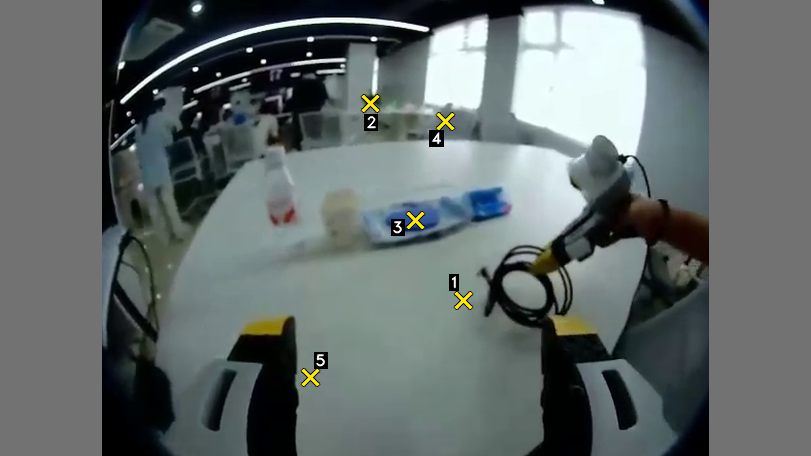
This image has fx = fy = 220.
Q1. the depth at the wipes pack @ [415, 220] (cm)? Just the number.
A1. 41.7

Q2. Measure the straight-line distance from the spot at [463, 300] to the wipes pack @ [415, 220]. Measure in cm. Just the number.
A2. 18.8

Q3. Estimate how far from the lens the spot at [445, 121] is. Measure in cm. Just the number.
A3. 244.7

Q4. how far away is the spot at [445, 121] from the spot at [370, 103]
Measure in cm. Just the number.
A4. 145.0

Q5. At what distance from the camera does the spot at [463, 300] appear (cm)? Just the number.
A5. 27.7

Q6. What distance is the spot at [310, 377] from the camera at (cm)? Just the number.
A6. 17.5

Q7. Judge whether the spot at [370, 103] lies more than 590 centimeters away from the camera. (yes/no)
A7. no

